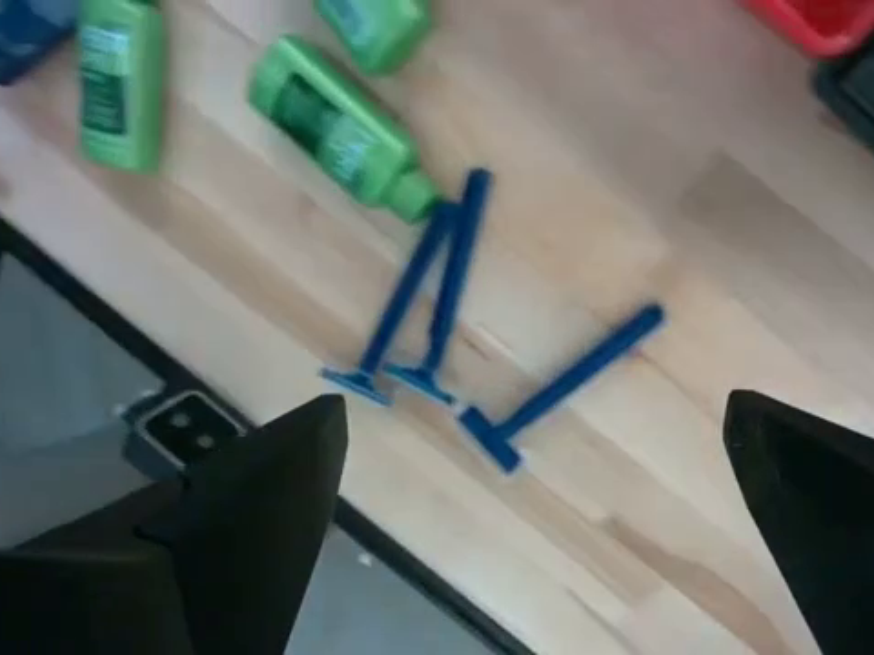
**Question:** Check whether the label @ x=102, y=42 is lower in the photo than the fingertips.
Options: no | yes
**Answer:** no

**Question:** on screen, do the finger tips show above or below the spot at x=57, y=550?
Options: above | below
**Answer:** above

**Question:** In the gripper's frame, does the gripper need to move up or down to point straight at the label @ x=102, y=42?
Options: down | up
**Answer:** up

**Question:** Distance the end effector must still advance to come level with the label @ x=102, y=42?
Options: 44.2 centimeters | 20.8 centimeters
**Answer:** 20.8 centimeters

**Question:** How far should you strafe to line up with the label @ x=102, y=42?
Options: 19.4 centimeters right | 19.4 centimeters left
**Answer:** 19.4 centimeters left

